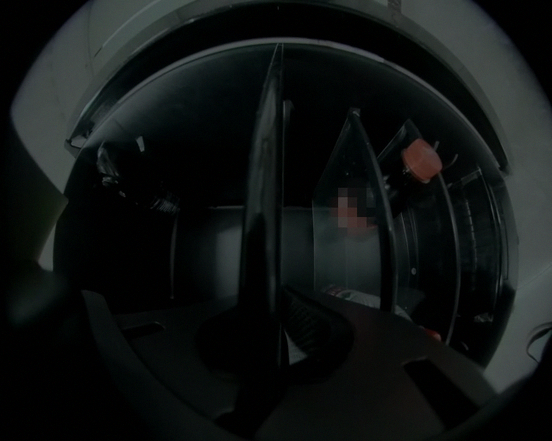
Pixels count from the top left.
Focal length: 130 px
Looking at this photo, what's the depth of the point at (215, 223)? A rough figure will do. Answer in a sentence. It's roughly 14 inches from the lens.
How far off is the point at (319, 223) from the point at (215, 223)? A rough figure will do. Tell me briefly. About 11 inches, straight-line.
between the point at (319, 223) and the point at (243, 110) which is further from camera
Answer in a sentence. The point at (319, 223) lies farther out.
